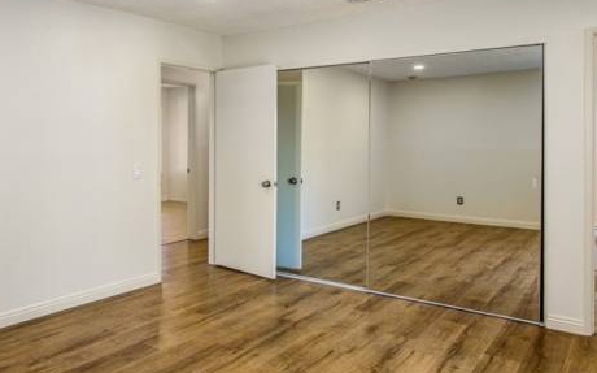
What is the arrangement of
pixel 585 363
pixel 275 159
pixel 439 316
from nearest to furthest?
pixel 585 363 → pixel 439 316 → pixel 275 159

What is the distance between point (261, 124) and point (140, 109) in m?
1.23

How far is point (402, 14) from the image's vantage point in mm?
4197

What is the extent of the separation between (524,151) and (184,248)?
394cm

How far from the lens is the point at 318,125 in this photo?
515cm

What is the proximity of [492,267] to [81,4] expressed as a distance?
4.48m

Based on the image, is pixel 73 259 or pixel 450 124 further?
pixel 450 124

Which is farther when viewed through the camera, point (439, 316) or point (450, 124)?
point (450, 124)

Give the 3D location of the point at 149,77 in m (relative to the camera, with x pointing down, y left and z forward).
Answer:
(-1.05, 1.44, 4.34)

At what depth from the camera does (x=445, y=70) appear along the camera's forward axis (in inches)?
180

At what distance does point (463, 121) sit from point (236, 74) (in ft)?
7.62

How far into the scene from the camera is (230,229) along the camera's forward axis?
515 cm

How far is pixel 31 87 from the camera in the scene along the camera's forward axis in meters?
3.39

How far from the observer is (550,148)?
3758 mm

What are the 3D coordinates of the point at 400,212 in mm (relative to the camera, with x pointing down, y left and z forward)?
(260, -1078, 5412)

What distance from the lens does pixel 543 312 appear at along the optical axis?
3912 millimetres

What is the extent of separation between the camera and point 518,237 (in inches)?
170

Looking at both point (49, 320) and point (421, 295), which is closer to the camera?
point (49, 320)

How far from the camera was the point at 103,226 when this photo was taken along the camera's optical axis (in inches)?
159

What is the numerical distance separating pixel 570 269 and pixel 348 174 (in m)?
2.31

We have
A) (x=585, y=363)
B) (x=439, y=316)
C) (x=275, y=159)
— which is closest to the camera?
(x=585, y=363)

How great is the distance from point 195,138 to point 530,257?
13.7 feet

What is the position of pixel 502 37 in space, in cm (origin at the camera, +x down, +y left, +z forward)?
(-118, -157, 384)
